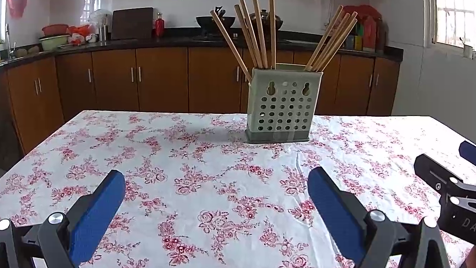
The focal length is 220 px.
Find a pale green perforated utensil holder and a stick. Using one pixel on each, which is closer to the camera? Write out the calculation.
Pale green perforated utensil holder: pixel (283, 95), depth ~ 37.9 cm
Stick: pixel (224, 34), depth ~ 32.7 cm
Compare the depths: 32.7 < 37.9
Closer to the camera: stick
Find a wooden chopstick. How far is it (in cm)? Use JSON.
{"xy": [264, 51], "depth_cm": 33.8}
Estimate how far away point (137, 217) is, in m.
0.223
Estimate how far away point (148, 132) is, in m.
0.437
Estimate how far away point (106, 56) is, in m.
1.457
